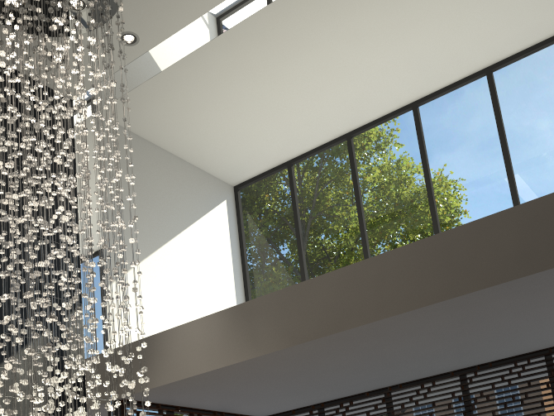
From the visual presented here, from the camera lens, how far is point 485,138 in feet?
25.6

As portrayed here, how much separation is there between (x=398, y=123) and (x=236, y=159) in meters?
2.03

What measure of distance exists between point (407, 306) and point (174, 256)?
12.3 feet

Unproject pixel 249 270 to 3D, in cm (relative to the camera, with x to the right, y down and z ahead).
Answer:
(-35, 79, 919)

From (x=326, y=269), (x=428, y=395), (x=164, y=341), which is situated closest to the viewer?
(x=164, y=341)

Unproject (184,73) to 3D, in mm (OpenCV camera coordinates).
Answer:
(-916, -1300, 7617)

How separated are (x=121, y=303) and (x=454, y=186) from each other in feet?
13.7

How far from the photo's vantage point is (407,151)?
8342mm

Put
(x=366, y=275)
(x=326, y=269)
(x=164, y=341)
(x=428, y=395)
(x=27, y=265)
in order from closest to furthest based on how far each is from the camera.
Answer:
(x=27, y=265), (x=366, y=275), (x=164, y=341), (x=428, y=395), (x=326, y=269)

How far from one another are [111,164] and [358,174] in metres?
3.37

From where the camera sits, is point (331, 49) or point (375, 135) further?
point (375, 135)

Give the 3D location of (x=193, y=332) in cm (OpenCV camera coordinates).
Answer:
(-75, 109, 627)

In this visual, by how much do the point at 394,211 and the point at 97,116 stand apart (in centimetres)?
380

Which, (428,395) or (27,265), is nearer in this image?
(27,265)

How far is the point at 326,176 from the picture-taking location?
8.92m

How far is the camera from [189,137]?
28.3 feet

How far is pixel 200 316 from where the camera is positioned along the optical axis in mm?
8188

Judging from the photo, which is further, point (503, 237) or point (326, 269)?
point (326, 269)

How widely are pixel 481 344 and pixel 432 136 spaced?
2811mm

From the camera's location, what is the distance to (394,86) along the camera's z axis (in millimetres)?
8185

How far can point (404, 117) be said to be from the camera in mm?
8506

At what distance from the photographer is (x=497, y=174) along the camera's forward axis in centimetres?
759

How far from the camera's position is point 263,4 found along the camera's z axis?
22.7ft
